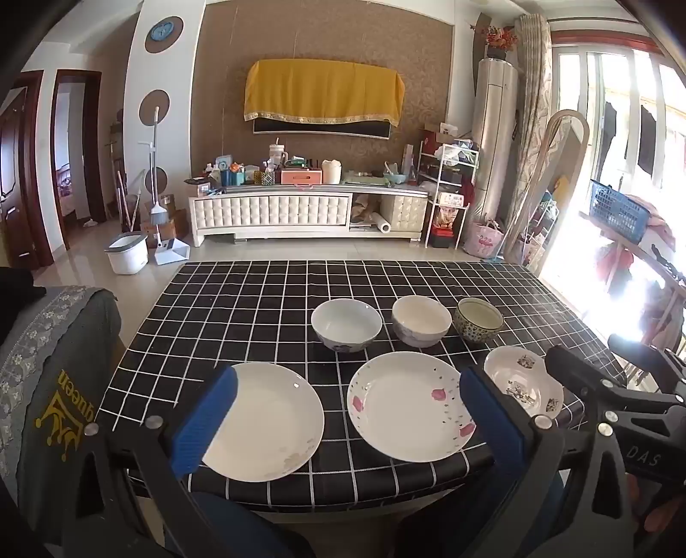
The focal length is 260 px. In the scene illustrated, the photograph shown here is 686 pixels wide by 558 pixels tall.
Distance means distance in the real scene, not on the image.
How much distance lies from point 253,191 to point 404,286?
1351 millimetres

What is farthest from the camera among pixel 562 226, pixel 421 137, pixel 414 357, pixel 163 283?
pixel 421 137

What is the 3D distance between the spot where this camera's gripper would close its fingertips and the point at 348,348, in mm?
272

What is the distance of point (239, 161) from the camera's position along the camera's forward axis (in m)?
1.752

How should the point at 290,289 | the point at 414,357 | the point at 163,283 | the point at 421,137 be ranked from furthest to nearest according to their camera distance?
the point at 421,137, the point at 163,283, the point at 290,289, the point at 414,357

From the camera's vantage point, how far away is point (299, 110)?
1.561 meters

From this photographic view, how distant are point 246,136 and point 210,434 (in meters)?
2.109

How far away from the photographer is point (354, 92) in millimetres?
1549

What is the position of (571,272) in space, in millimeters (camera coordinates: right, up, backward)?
(1770, 121, -1505)

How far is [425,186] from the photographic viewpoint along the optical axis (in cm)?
190.3

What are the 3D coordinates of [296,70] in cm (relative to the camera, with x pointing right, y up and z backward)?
(-35.9, 155.2, -137.9)

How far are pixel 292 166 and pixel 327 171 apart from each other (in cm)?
23.9

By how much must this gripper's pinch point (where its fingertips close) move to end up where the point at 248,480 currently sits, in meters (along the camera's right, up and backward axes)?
(-0.105, -0.173, -0.081)

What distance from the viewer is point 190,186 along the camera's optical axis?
56.35 inches

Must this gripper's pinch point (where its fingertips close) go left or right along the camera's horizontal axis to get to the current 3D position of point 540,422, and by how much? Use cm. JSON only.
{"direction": "right", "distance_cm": 6.2}

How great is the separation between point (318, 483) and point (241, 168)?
5.848 feet

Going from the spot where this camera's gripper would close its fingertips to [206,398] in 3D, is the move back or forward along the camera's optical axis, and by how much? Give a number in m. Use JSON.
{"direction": "back", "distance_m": 0.051}

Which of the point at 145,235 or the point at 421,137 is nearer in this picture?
the point at 145,235

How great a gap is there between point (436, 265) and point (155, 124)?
1.755 m

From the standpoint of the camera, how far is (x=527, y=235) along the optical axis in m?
2.062

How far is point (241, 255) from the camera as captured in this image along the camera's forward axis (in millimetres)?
1620

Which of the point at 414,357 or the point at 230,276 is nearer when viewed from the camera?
the point at 414,357

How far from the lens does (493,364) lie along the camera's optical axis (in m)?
0.400

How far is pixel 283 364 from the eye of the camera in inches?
15.79

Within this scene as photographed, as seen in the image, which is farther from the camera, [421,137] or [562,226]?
[421,137]

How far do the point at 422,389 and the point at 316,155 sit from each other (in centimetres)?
191.8

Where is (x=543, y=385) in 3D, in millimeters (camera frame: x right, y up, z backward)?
(362, -180, -361)
